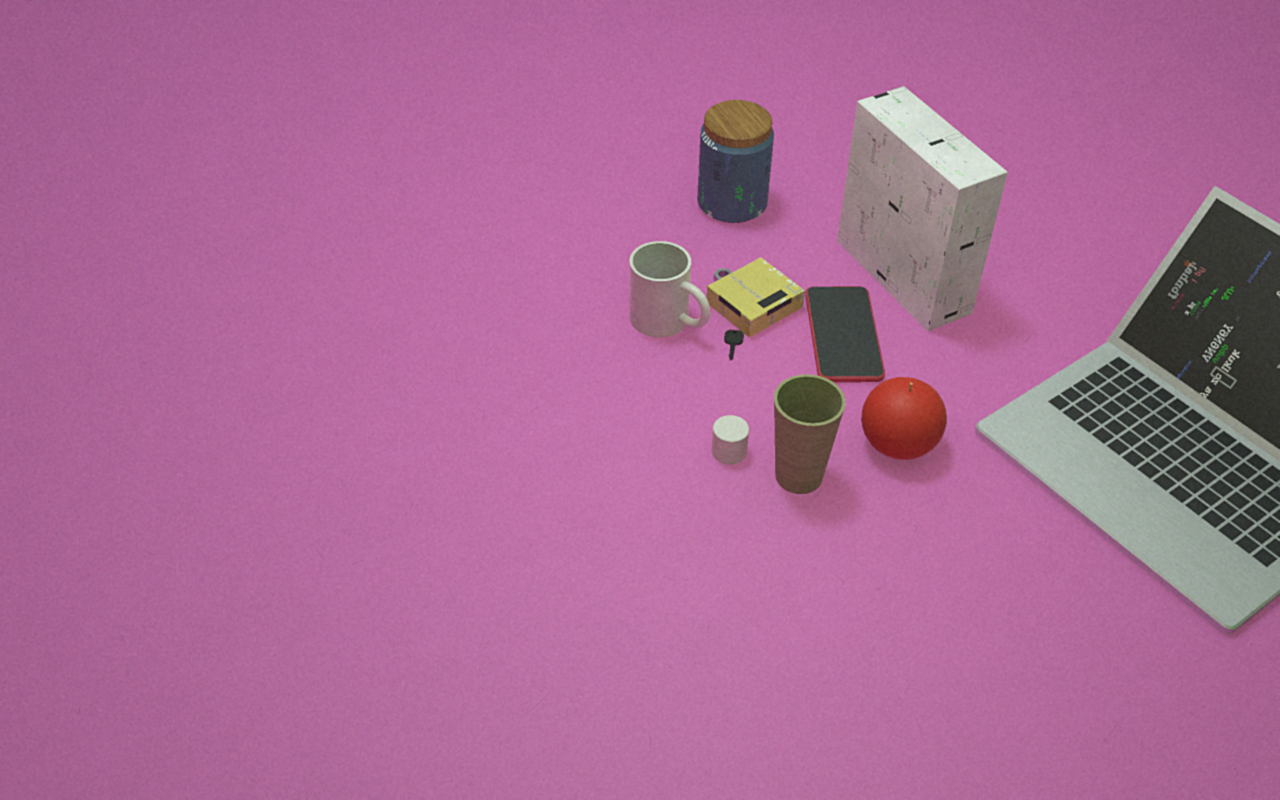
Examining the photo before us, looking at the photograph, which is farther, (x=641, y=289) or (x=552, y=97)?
(x=552, y=97)

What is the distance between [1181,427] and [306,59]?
1.21 metres

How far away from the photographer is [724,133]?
1534mm

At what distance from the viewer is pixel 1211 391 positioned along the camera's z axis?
139.1 centimetres

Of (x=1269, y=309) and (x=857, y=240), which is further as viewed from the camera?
(x=857, y=240)

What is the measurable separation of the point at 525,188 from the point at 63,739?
2.710 feet

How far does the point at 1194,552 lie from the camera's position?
126.7 cm

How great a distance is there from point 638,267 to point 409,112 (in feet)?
1.57

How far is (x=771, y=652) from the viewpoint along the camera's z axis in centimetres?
120.1

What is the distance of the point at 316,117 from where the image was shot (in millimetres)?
1761

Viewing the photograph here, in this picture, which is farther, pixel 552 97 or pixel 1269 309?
pixel 552 97

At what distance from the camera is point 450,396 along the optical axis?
4.643 ft

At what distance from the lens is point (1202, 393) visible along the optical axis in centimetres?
139.7

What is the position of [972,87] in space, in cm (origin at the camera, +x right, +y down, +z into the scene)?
(44.3, -41.7, 182.3)

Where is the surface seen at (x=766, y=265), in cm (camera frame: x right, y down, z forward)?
(14.1, -15.0, 152.4)

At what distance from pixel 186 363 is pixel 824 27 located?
1.01 metres

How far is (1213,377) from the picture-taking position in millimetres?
1390

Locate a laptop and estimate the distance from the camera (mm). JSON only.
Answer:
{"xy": [1176, 420], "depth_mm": 1383}

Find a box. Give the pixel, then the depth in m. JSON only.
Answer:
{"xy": [919, 206], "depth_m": 1.422}
